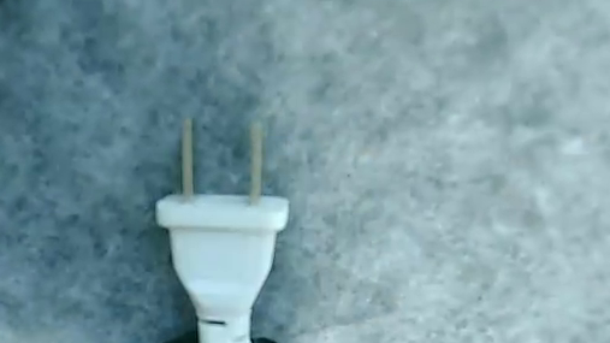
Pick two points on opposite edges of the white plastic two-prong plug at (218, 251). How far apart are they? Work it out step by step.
Real size: about 2.0 cm
Endpoints: (171, 238), (271, 266)
Apparent size = sqrt((271 - 171)^2 + (266 - 238)^2) = 104 px
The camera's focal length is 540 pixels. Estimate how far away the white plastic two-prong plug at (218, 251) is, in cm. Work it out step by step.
Depth = focal length * real size / apparent size = 540 * 2.0 / 104 = 10.4 cm
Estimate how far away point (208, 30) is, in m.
0.105
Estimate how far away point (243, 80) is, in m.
0.107
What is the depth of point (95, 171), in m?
0.109
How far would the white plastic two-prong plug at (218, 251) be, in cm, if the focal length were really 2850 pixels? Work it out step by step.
Depth = focal length * real size / apparent size = 2850 * 2.0 / 104 = 54.8 cm
